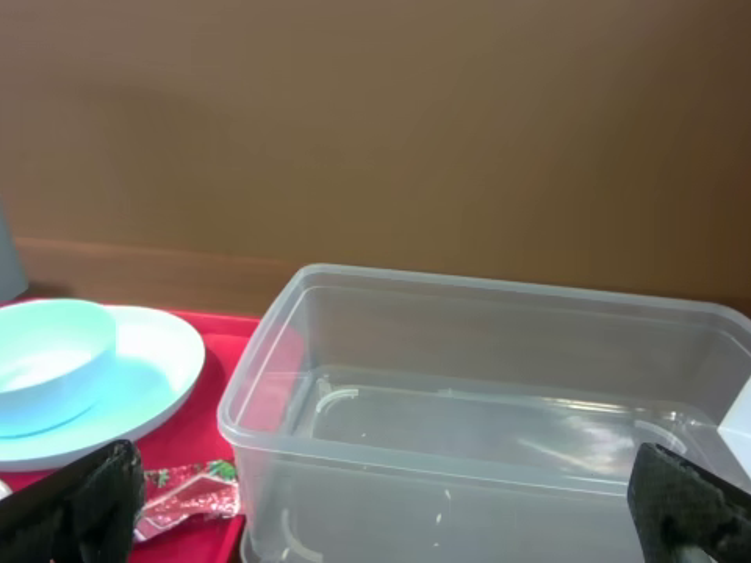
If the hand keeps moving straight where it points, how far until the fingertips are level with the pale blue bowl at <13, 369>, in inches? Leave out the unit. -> 9.4
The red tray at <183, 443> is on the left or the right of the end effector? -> left
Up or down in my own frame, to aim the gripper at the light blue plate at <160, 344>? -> down
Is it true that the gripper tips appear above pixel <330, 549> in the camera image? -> yes
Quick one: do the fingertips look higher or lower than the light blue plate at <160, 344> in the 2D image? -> lower
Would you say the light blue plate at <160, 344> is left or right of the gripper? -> left
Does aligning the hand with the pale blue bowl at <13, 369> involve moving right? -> no
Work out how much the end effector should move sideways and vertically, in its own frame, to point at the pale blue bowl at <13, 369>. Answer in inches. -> 11.0 to the left / 5.7 down
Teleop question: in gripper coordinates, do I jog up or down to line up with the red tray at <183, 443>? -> down
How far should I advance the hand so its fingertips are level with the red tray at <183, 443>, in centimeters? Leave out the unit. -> 18.7
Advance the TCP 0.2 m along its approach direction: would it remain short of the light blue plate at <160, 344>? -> yes
